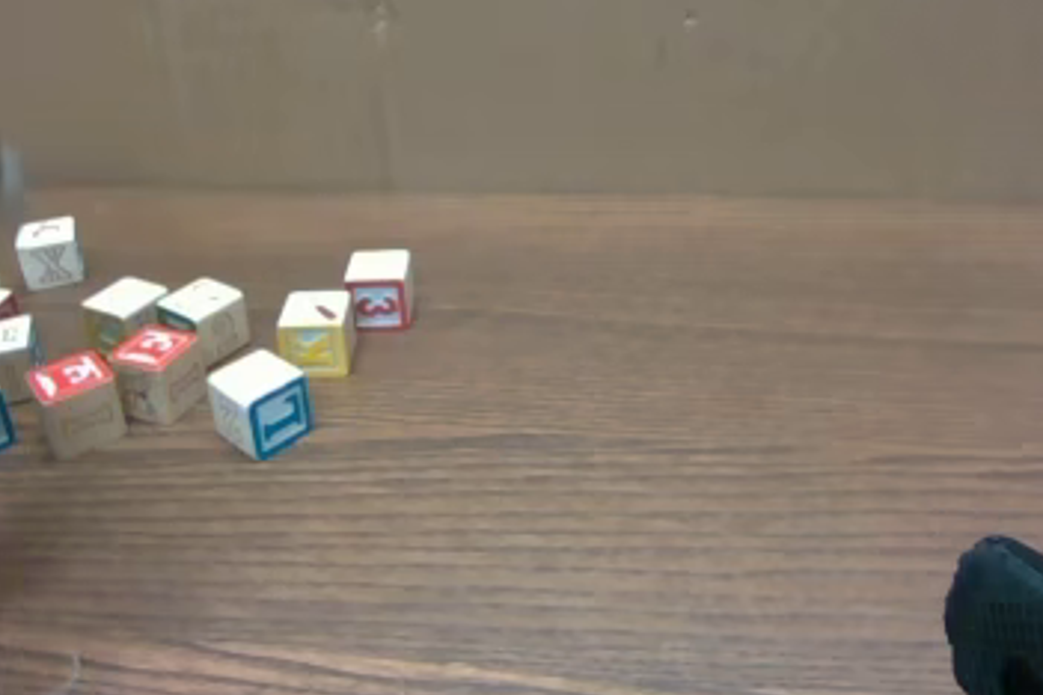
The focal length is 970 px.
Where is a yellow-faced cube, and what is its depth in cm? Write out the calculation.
Position in the image: (316, 313)
Edges: (316, 292), (316, 375)
Apparent span = 375 - 292 = 83 px
Physical span ~ 3.9 cm
Depth = focal length * physical span / apparent span = 970 * 3.9 / 83 = 45.6 cm
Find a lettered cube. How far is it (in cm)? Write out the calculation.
Position in the image: (158, 354)
Edges: (147, 327), (174, 418)
Apparent span = sqrt((174 - 147)**2 + (418 - 327)**2) = 95 px
Physical span ~ 4.3 cm
Depth = focal length * physical span / apparent span = 970 * 4.3 / 95 = 43.9 cm
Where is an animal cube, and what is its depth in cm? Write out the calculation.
Position in the image: (257, 387)
Edges: (239, 359), (284, 449)
Apparent span = sqrt((284 - 239)**2 + (449 - 359)**2) = 101 px
Physical span ~ 4.2 cm
Depth = focal length * physical span / apparent span = 970 * 4.2 / 101 = 40.3 cm
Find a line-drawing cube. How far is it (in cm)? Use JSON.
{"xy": [46, 236], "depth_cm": 54.1}
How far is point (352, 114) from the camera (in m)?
0.637
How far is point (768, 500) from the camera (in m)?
0.366
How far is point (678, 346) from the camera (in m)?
0.465
